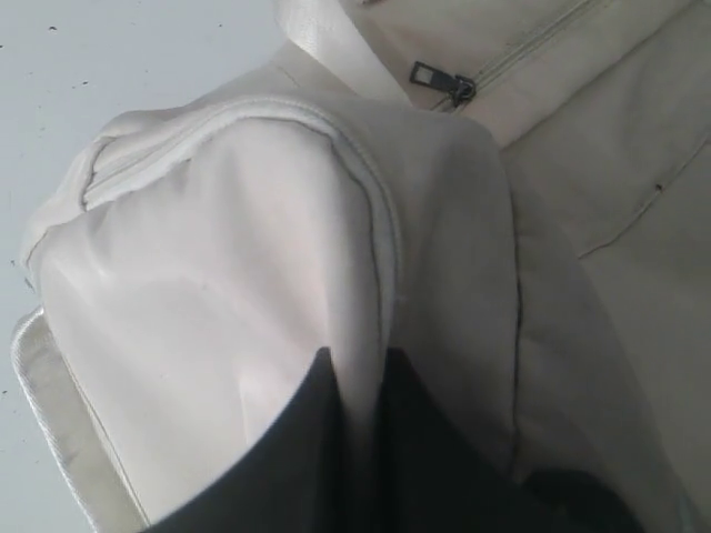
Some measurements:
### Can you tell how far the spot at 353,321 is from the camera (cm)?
It's roughly 10.4 cm from the lens.

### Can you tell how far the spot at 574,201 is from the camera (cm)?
It's roughly 27.1 cm from the lens.

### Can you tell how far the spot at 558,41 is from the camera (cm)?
It's roughly 27.4 cm from the lens.

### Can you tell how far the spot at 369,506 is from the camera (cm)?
It's roughly 9.6 cm from the lens.

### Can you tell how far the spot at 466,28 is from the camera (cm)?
It's roughly 27.9 cm from the lens.

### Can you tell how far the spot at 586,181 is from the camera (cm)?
It's roughly 27.3 cm from the lens.

